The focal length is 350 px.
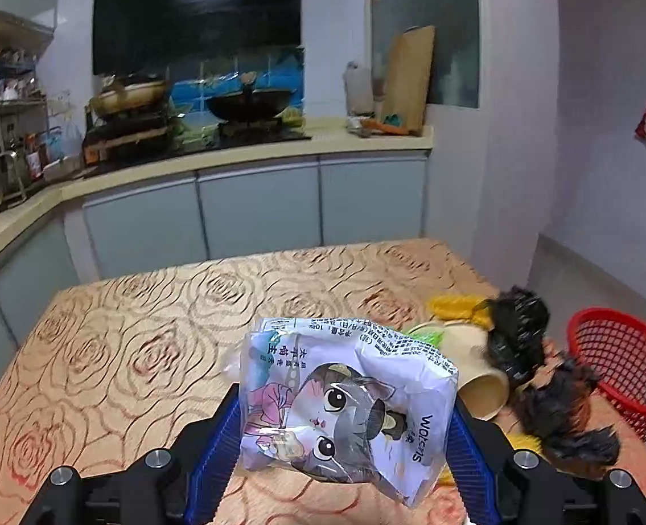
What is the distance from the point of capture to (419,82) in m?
1.030

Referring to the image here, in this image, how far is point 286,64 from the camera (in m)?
1.349

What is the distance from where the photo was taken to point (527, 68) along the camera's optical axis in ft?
2.542

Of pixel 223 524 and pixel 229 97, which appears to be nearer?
pixel 223 524

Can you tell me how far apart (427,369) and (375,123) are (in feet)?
3.788

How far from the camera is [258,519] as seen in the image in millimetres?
178

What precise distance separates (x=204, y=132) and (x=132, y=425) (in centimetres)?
131.2

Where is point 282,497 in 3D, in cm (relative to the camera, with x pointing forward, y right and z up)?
(19.3, -2.9, -15.4)

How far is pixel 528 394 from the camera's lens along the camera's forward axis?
0.738 feet

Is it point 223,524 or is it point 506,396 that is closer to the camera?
point 223,524

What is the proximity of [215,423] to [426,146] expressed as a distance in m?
1.154

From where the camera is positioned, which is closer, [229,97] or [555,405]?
[555,405]

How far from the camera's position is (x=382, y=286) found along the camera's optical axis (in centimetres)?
43.6

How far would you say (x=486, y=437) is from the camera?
7.6 centimetres

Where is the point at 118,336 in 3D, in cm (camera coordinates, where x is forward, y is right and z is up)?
(35.7, -24.2, -8.0)

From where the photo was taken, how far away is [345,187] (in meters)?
1.083

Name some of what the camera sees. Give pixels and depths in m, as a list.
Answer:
- cat-printed packet (345, 410): 0.098 m
- wok (249, 105): 1.035 m
- table (123, 336): 0.359 m

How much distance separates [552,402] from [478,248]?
877 mm
